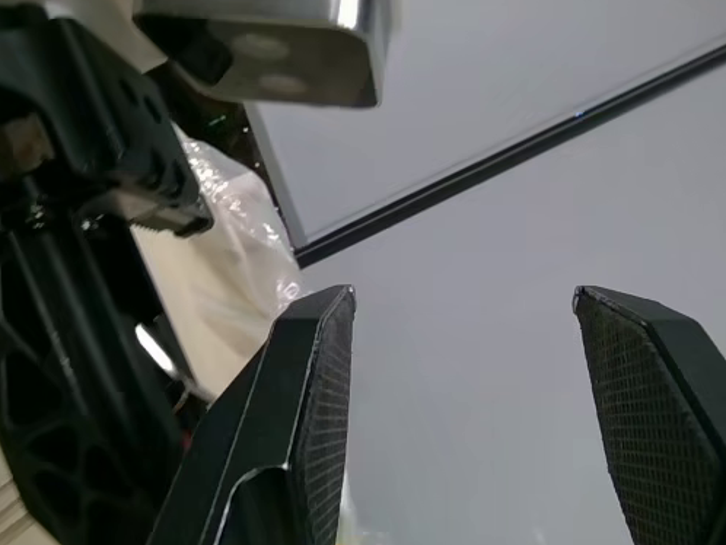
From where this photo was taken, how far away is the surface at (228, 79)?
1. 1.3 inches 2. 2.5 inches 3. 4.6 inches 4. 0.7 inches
3
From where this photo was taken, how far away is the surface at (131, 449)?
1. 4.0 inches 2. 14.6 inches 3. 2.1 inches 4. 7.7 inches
1
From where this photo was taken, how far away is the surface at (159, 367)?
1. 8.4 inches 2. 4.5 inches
2
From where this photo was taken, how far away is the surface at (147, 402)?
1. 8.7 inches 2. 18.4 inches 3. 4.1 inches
3
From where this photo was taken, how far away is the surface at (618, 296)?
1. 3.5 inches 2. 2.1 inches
1
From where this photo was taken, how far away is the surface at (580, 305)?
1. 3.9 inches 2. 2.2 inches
1
